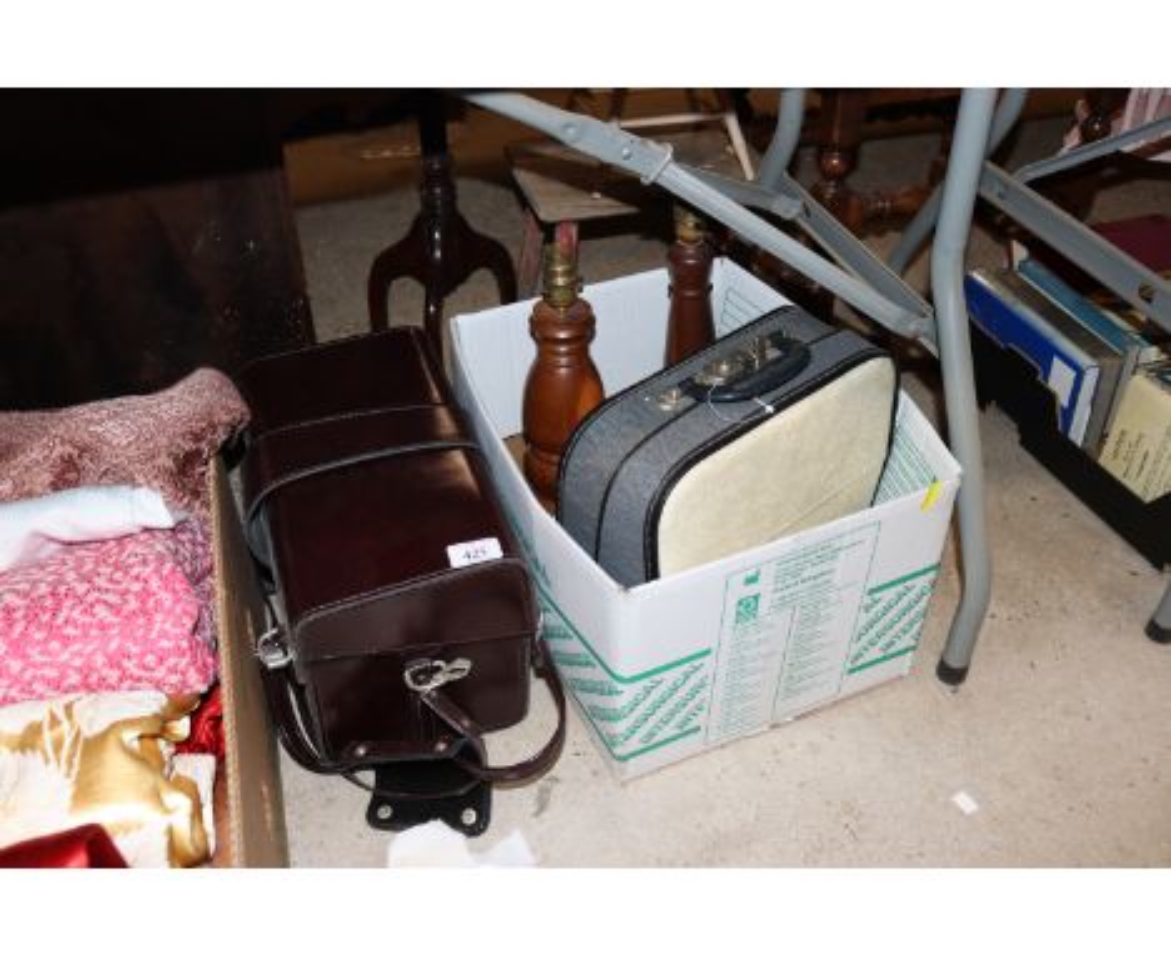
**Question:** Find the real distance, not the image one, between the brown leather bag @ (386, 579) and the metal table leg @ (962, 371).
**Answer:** 54 cm

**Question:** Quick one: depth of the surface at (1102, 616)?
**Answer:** 168 cm

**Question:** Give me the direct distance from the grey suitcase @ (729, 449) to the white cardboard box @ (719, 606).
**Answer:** 14 cm

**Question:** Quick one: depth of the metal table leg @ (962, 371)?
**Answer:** 147 cm

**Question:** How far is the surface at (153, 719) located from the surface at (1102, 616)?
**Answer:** 94 cm

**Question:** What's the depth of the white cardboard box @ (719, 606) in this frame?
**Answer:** 140 cm

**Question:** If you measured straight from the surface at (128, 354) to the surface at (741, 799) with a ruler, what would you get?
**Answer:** 83 cm

